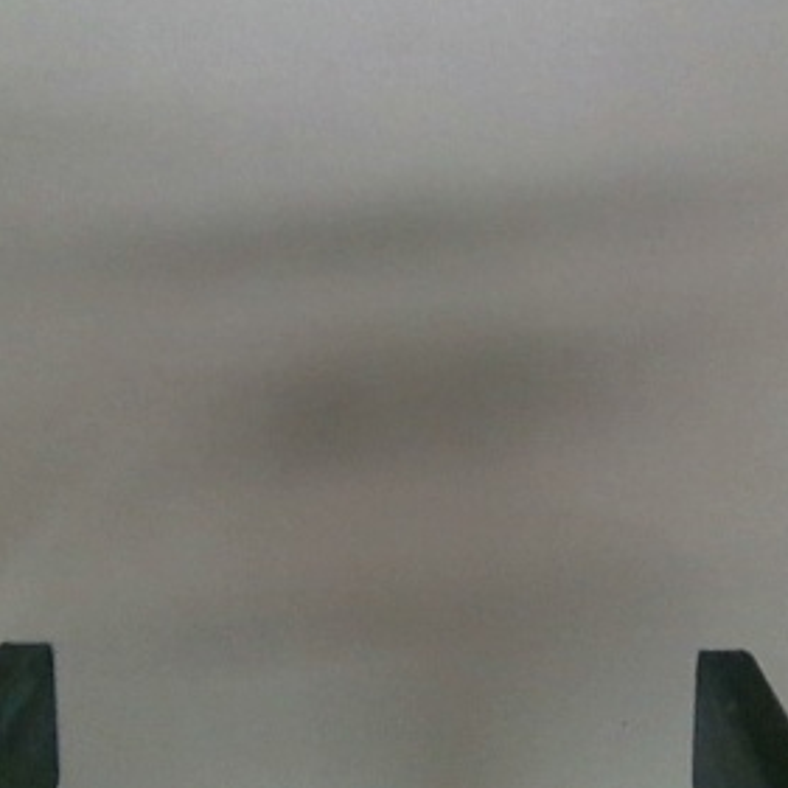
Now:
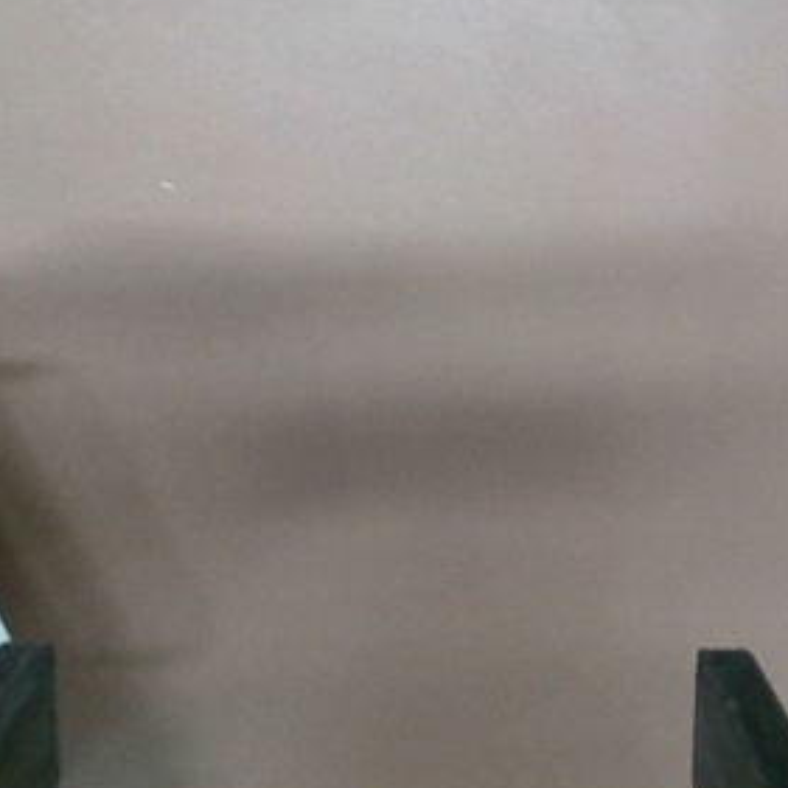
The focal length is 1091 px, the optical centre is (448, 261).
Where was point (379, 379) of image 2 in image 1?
[278, 145]
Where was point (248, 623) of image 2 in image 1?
[166, 411]
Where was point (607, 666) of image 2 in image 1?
[535, 430]
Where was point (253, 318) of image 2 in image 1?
[140, 87]
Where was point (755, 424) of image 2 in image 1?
[672, 169]
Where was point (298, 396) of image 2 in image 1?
[195, 169]
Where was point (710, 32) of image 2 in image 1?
out of view
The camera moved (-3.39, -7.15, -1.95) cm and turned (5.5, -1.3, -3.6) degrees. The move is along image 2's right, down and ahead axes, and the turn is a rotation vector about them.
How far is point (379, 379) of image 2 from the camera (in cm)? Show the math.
Same point in image 1: (278, 145)
Lens distortion: small
Corrected for the turn = (278, 145) rotated by (-5.5, 1.3, 3.6) degrees = (308, 241)
Shift in y = 241 - 379 = -138 px
Pixels from centre = 241 - 261 = -20 px
Depth = (focal length * move down - pixels from centre * move ahead) / shift = (1091 * (-7.15) - (-20) * (-1.95)) / (-138) = (-7800.65 - 39) / (-138) = -7839.65 / (-138) = 56.8 cm
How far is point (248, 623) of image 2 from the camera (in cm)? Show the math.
Same point in image 1: (166, 411)
Lens distortion: small
Corrected for the turn = (166, 411) rotated by (-5.5, 1.3, 3.6) degrees = (175, 501)
Shift in y = 501 - 623 = -122 px
Pixels from centre = 501 - 261 = 240 px
Depth = (focal length * move down - pixels from centre * move ahead) / shift = (1091 * (-7.15) - 240 * (-1.95)) / (-122) = (-7800.65 - (-468)) / (-122) = -7332.65 / (-122) = 60.1 cm
